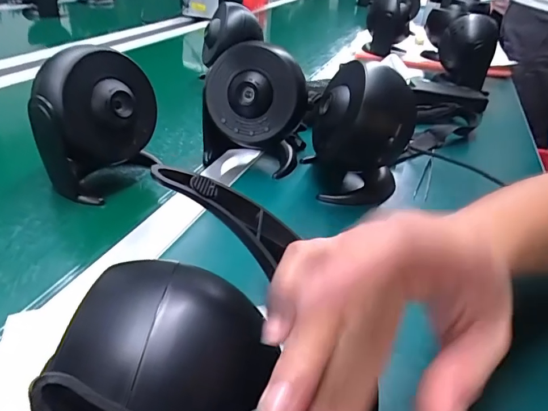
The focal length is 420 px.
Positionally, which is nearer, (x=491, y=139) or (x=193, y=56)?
(x=491, y=139)

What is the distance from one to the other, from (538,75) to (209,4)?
978 millimetres

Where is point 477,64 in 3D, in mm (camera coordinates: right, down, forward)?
(398, -275, 825)

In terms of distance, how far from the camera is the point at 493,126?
40.73 inches

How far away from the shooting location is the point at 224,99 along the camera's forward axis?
1.522 ft

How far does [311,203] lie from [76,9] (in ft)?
4.397

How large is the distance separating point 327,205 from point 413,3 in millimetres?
994

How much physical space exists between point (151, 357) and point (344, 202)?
0.326 metres

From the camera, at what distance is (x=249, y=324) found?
175mm

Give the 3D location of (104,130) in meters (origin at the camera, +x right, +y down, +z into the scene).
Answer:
(-0.166, -0.073, 0.412)

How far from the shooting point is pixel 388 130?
16.19 inches

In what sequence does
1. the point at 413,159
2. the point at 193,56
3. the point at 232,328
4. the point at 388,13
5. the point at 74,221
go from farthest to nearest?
1. the point at 193,56
2. the point at 388,13
3. the point at 413,159
4. the point at 74,221
5. the point at 232,328

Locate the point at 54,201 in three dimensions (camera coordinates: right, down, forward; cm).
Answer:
(-21.8, -0.4, 42.0)

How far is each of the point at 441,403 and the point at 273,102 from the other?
0.370m

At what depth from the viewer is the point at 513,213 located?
253 millimetres

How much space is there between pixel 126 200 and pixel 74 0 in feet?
4.060

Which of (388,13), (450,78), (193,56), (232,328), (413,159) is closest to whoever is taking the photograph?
(232,328)

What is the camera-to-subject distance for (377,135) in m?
0.411

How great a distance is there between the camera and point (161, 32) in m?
1.114

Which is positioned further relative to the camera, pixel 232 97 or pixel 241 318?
pixel 232 97

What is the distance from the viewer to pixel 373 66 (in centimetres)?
42.8

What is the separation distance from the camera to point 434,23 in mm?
982

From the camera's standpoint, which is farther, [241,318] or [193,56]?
[193,56]
